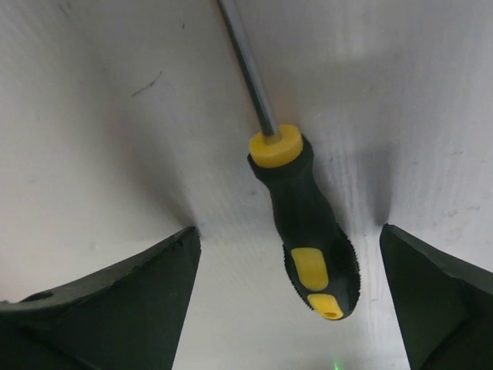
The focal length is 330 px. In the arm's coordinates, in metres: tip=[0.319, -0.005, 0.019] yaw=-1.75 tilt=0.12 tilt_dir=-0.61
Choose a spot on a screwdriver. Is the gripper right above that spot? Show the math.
Screwdriver: at (305, 231)
Where the gripper would land: (290, 227)
Gap right in the picture ≈ 0.004 m
Gap up in the picture ≈ 0.021 m
Picture right, in the arm's axes = (cos(yaw), sin(yaw)) = (cos(-1.75), sin(-1.75)) = (-0.178, -0.984)
Picture up, in the arm's axes = (-sin(yaw), cos(yaw)) = (0.984, -0.178)
Move = gap right × picture right + gap up × picture up = 0.004 × (-0.178, -0.984) + 0.021 × (0.984, -0.178) = (0.020, -0.008) m
Goal = tip + move = (0.319, -0.005) + (0.020, -0.008) = (0.339, -0.013) m
Distance to move = √(0.020² + (-0.008)²) = 0.022 m
Lined up (within 0.02 m)? 0.022 ≥ 0.02, so no
